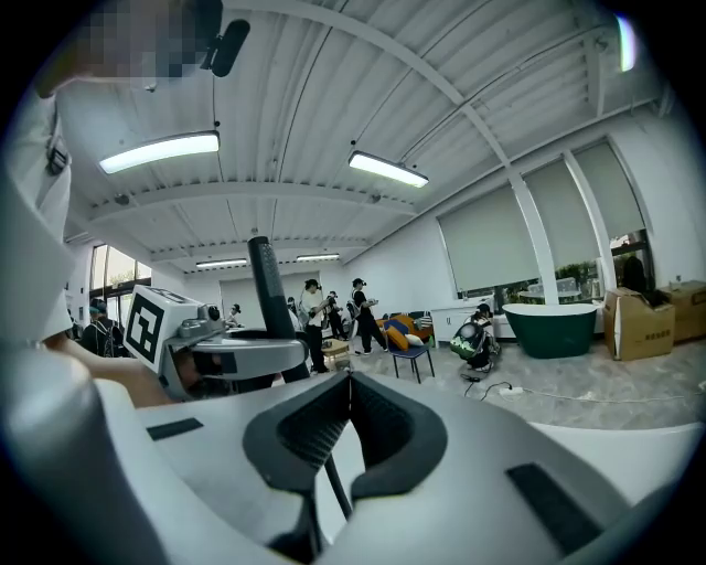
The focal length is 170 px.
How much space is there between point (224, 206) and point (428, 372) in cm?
372.4

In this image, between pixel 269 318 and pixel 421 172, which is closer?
pixel 269 318

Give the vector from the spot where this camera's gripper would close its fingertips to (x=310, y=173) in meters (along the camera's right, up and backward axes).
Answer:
(-0.527, 1.524, -1.752)

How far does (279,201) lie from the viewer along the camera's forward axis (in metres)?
2.252

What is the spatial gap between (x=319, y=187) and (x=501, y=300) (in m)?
3.377

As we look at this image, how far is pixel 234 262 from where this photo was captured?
326.8 centimetres

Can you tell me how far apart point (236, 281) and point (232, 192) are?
10.734 ft

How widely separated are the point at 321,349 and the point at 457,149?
11.740 ft

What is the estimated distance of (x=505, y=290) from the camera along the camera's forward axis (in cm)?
217.2

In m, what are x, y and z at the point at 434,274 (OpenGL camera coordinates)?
(1.677, 0.299, -3.225)

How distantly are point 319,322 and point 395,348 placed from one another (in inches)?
48.81

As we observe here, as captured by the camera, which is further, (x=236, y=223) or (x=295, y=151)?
(x=236, y=223)

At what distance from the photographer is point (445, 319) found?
2581 millimetres

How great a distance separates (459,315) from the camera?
233.7 cm

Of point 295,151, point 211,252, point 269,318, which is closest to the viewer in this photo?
point 269,318

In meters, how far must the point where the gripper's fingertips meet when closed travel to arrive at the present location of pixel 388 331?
2.013

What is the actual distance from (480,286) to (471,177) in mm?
1839

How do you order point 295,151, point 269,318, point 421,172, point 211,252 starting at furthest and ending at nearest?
point 211,252 → point 421,172 → point 295,151 → point 269,318

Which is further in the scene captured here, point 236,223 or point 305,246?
point 305,246

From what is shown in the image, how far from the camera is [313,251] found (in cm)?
432.5

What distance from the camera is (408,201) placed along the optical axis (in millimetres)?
2923

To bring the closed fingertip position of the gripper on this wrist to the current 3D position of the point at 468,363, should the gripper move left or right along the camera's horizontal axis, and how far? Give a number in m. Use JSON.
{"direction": "right", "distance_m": 1.454}

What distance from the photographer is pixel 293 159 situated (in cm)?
156.3

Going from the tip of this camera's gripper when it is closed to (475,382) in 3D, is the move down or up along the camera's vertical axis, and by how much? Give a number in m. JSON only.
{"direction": "down", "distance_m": 0.966}

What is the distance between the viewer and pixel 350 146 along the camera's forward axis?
5.039ft

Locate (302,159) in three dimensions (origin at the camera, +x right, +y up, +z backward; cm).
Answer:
(-56.7, 148.2, -159.4)

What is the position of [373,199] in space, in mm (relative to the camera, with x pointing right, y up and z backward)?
(289, 1234, -2128)
